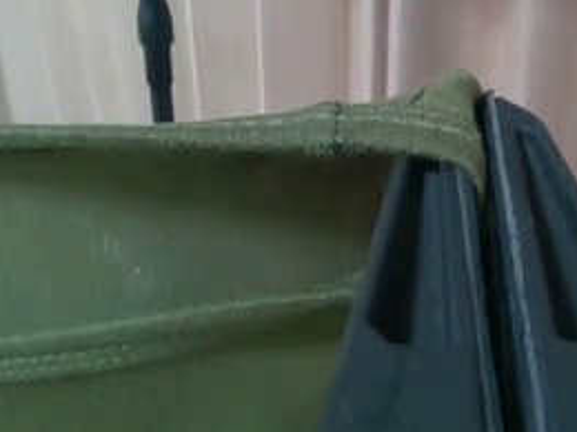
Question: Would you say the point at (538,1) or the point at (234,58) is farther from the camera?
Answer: point at (234,58)

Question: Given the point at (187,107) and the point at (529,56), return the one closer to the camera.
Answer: point at (529,56)

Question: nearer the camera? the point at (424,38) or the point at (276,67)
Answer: point at (424,38)

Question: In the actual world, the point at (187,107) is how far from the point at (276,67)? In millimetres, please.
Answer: 210

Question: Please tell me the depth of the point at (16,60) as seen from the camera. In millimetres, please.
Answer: 1323

